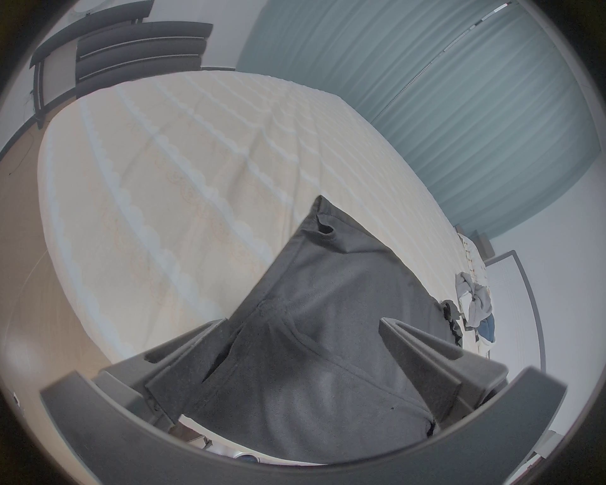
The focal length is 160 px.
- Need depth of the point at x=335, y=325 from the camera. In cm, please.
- It's 16.3 centimeters away.
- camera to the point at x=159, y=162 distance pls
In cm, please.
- Somewhere near 13.7 centimeters.
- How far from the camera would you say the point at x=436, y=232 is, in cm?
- I'd estimate 59.2 centimeters.
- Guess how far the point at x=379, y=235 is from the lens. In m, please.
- Close to 0.299 meters.
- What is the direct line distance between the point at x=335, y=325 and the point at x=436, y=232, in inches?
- Best guess: 28.0 inches.
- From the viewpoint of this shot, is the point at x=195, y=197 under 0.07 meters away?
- no
